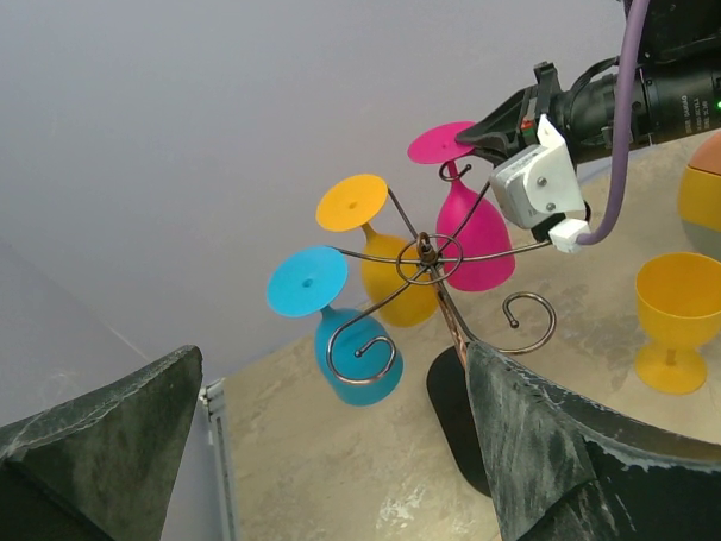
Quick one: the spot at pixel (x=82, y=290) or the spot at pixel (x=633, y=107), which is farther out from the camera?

The spot at pixel (x=82, y=290)

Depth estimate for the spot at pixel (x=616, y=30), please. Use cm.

69.9 centimeters

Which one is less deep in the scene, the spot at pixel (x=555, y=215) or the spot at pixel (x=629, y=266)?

The spot at pixel (x=555, y=215)

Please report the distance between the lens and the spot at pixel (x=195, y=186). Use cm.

62.8 centimeters

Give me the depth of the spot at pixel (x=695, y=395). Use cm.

53.5 centimeters

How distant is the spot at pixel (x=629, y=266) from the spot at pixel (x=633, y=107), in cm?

44.2 centimeters

